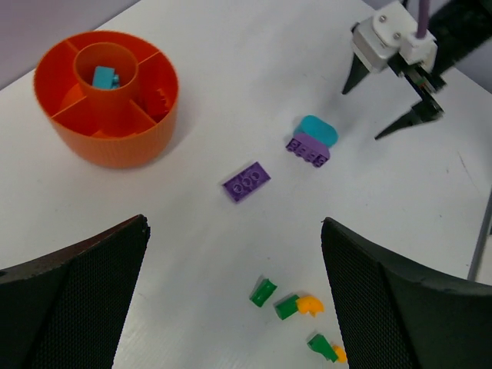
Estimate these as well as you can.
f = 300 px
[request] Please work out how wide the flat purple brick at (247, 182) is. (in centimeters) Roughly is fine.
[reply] 3
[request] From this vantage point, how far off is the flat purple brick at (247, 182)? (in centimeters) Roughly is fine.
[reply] 42
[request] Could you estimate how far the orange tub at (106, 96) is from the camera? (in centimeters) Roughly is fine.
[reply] 31
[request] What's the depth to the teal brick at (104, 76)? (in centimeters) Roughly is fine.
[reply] 33
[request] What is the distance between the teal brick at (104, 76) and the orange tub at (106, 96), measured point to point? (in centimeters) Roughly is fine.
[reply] 4
